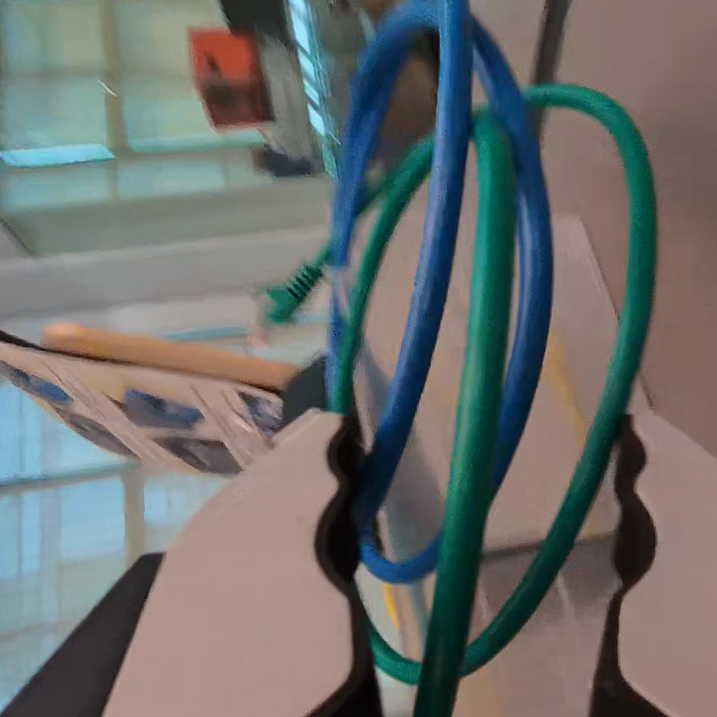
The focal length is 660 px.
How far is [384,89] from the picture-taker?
0.180 metres

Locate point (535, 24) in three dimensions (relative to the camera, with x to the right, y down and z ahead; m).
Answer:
(0.081, -0.142, 0.300)

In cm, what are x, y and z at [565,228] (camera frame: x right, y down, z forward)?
(8.8, -5.3, 27.4)

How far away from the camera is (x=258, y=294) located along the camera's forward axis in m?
4.118

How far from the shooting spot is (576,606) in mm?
187

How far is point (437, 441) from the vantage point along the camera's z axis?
22.6 cm

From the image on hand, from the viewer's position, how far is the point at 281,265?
401.5 centimetres

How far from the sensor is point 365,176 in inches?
7.82

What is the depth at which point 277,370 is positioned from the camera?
1.764 feet

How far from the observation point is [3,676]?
3.338 metres

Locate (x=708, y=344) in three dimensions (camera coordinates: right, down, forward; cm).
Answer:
(10.2, -0.4, 17.8)

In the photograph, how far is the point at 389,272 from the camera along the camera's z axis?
285 millimetres
